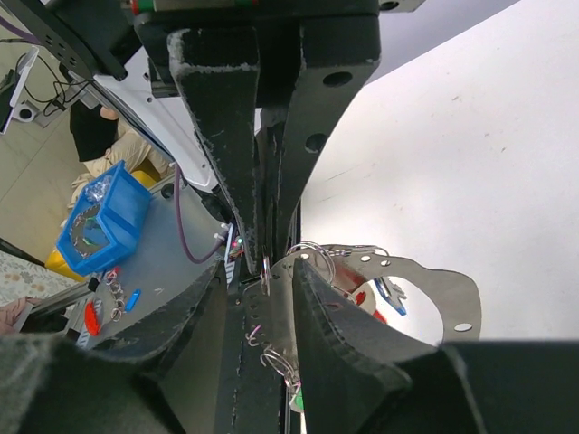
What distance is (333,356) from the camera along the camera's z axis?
63mm

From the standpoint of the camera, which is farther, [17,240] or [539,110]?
[17,240]

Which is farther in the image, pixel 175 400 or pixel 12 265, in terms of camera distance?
pixel 12 265

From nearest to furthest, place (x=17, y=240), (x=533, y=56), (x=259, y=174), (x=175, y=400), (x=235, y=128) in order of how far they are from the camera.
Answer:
(x=175, y=400) → (x=235, y=128) → (x=259, y=174) → (x=533, y=56) → (x=17, y=240)

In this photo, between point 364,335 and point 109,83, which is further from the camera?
point 109,83

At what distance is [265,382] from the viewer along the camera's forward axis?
0.447 meters

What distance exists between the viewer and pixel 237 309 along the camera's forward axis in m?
0.535

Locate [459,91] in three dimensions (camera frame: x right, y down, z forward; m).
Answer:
(0.238, -0.176, 0.566)

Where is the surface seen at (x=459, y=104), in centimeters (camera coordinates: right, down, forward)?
(23.1, -15.4, 55.1)

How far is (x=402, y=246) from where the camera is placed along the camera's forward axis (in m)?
0.460

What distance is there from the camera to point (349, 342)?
0.074m

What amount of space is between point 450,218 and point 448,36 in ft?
1.312

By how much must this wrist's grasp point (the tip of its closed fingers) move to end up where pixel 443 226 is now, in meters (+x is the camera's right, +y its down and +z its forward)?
(0.182, -0.008, 0.296)

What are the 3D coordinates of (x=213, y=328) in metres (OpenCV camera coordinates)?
(-0.020, 0.029, 0.101)

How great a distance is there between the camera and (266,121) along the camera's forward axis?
13.9cm

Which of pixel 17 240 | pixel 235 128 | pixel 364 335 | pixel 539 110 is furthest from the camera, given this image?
pixel 17 240

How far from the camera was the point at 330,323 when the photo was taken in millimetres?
86

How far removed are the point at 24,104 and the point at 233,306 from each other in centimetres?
67.5

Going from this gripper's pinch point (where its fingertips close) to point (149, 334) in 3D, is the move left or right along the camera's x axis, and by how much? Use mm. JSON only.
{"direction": "left", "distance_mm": 17}

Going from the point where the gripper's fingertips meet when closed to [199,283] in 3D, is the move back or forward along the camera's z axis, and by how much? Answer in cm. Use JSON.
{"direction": "back", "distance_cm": 3.5}

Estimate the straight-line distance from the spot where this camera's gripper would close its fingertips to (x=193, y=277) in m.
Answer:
0.538

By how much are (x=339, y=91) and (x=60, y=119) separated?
10.522 ft

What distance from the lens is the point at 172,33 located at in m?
0.090

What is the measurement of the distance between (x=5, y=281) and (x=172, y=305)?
266.4 cm

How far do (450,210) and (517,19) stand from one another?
1.152 feet

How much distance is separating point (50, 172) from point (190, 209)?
237.3cm

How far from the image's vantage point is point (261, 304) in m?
0.181
